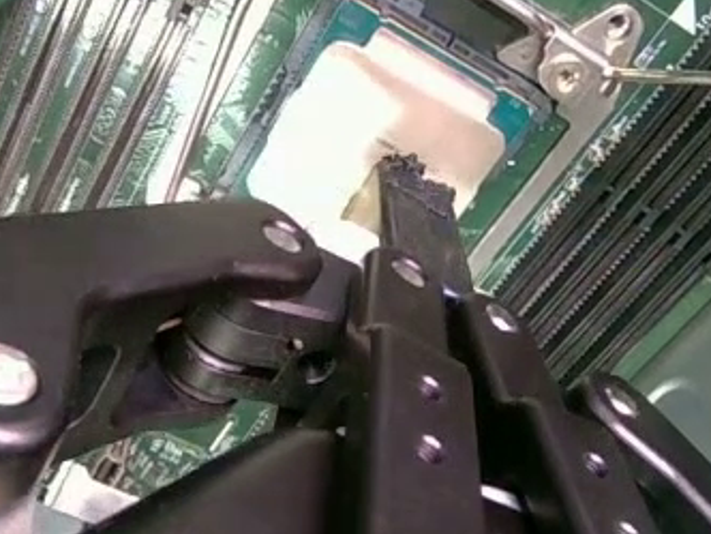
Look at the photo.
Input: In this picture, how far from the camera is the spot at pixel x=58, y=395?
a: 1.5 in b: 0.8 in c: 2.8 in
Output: c
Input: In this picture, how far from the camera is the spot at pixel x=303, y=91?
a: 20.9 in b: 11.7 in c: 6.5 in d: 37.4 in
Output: c
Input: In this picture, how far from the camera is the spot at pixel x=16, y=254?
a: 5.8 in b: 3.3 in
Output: b
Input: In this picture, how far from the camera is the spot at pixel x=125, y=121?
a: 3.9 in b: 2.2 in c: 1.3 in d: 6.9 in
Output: d
